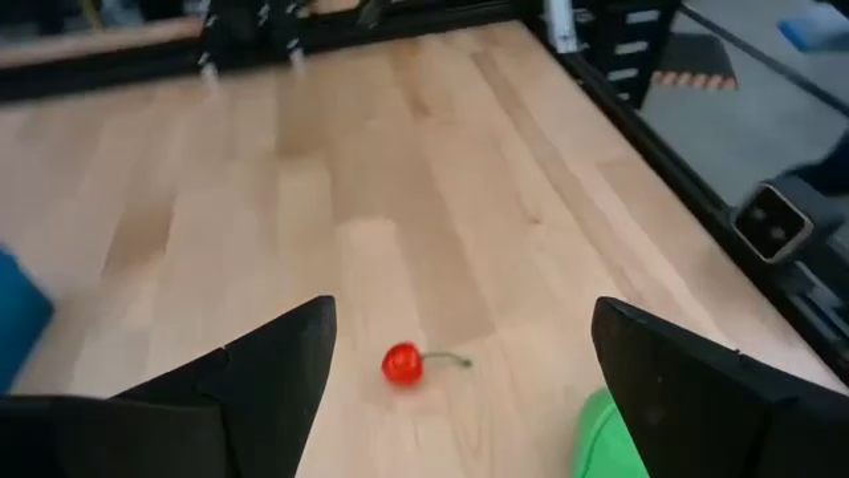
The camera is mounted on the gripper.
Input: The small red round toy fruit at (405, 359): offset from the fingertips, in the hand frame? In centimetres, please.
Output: 2.4cm left, 9.7cm down, 12.1cm forward
